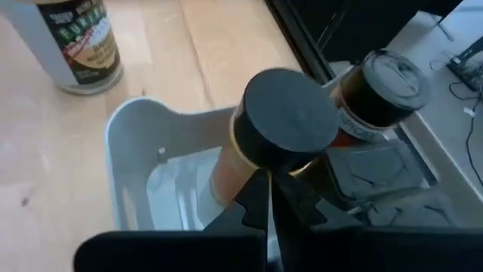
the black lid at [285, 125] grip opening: 0.04 m.
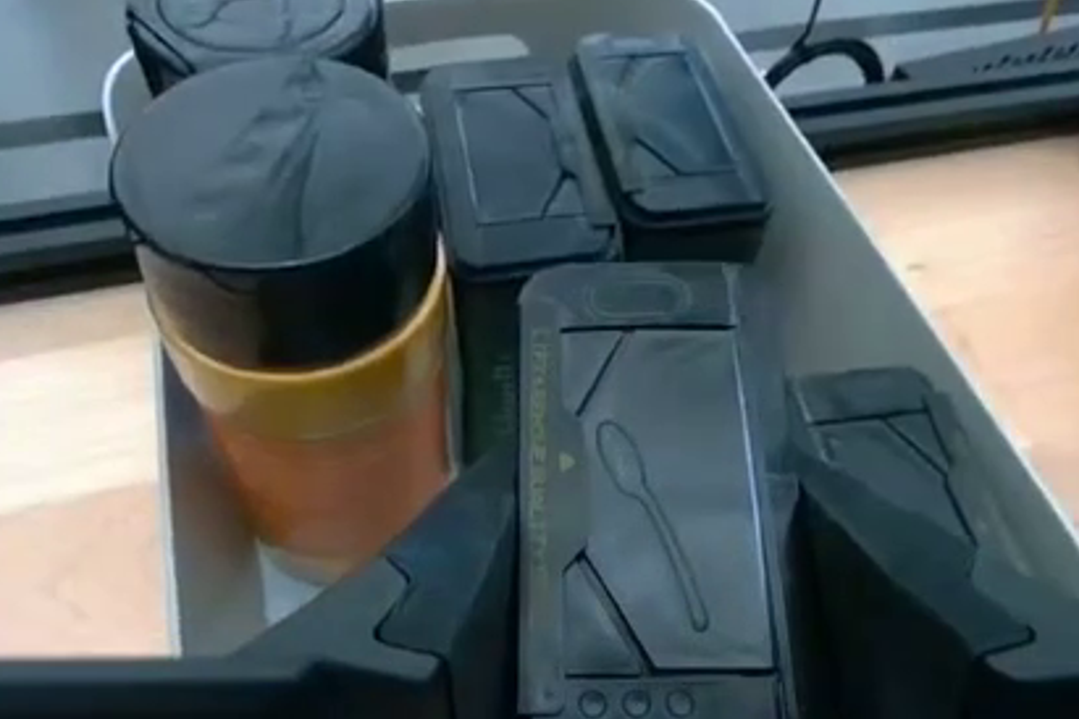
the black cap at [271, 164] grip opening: 0.04 m.
